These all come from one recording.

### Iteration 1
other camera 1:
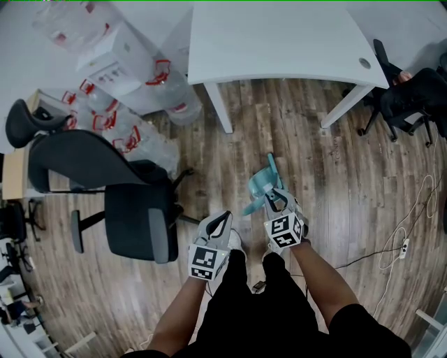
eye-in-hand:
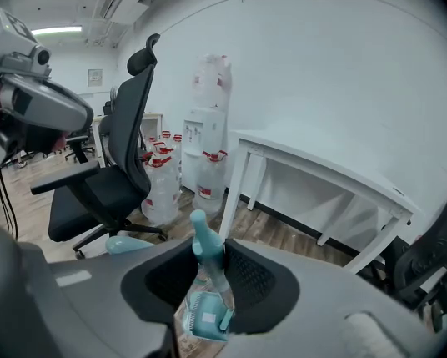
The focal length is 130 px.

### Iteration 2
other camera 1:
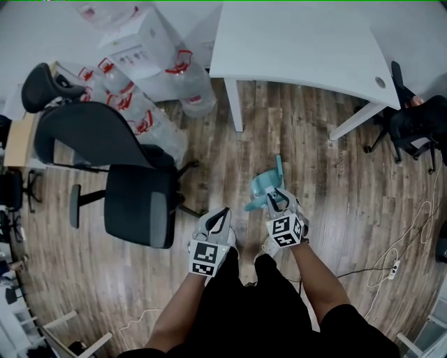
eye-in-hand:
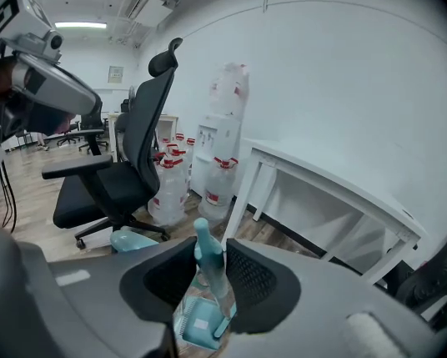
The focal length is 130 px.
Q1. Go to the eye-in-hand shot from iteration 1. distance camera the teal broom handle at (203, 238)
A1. Roughly 88 mm from the viewpoint.

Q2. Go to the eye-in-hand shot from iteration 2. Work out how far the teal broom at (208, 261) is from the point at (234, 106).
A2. Roughly 1172 mm.

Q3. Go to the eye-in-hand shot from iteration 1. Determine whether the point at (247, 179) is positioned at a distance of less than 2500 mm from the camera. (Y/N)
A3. Y.

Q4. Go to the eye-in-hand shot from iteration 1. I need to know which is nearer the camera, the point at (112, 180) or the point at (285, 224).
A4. The closer one is the point at (112, 180).

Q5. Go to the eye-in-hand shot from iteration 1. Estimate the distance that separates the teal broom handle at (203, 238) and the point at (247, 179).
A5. Around 1155 mm, point to point.

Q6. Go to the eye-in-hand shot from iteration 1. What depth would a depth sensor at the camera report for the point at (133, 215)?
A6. It's roughly 896 mm from the lens.

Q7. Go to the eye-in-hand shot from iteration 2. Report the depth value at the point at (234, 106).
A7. Maybe 1020 mm.

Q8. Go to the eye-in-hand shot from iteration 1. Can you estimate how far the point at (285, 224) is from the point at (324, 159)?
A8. I'd say 914 mm.

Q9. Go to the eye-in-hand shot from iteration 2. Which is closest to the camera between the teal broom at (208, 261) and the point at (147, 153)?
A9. That would be the teal broom at (208, 261).

